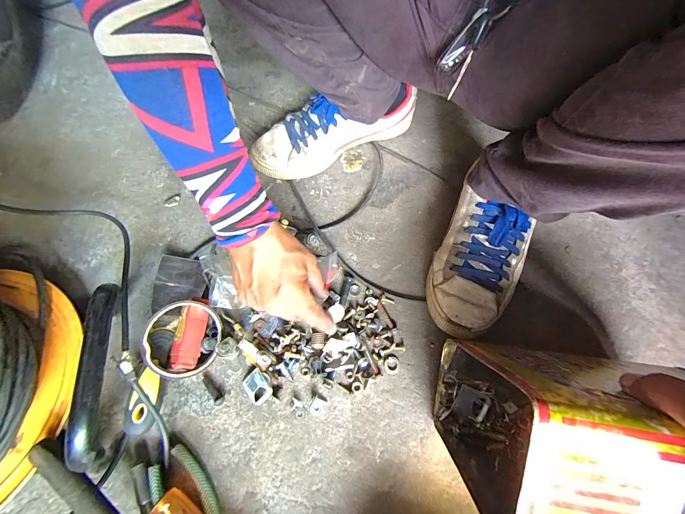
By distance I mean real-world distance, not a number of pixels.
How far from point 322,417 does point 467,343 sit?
183 millimetres

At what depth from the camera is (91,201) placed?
1.508 ft

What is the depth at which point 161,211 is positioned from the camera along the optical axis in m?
0.455

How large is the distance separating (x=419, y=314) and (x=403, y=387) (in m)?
0.094

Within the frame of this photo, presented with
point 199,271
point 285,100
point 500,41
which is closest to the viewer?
point 500,41

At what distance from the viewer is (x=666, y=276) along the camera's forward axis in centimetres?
42.2

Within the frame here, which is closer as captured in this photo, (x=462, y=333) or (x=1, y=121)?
(x=462, y=333)

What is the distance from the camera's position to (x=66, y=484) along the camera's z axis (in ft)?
0.905

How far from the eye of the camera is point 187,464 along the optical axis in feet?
1.023

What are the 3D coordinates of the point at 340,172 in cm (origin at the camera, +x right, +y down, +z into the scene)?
(-0.3, -13.9, 48.6)

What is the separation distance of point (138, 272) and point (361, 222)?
324 mm

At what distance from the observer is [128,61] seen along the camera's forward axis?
7.96 inches

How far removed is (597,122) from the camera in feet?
0.537

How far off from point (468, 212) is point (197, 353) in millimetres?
373

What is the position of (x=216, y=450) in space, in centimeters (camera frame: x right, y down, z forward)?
(-13.9, 21.5, 32.6)

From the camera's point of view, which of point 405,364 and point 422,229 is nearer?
point 405,364

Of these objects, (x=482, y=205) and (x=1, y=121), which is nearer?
(x=482, y=205)

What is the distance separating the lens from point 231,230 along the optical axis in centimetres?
28.3

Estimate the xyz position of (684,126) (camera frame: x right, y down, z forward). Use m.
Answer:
(0.145, -0.056, 0.125)

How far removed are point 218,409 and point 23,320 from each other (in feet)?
0.781

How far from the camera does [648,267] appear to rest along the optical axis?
1.401 ft

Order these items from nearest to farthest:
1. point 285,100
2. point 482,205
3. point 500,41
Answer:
point 500,41
point 482,205
point 285,100

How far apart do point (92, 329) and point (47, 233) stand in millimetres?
293
